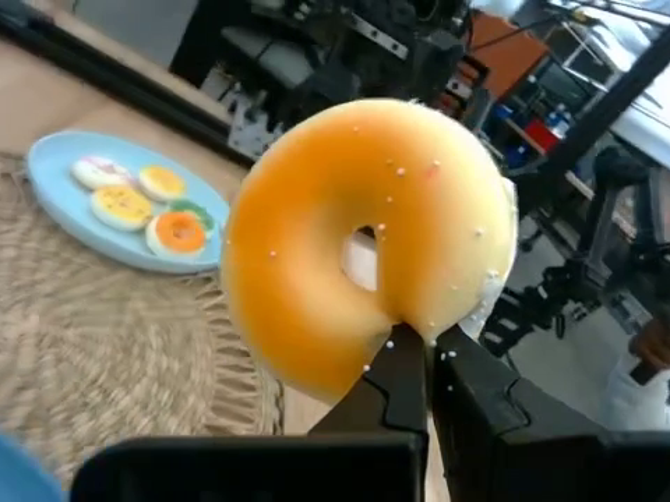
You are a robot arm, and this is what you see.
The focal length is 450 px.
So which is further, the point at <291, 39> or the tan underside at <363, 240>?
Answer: point at <291, 39>
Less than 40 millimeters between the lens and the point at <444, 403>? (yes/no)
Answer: no
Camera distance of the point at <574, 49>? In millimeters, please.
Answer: 4416
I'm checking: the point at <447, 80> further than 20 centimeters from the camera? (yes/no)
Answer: yes
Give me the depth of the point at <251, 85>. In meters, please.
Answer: 0.840
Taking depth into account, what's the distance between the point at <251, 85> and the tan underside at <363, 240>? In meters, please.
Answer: 0.799
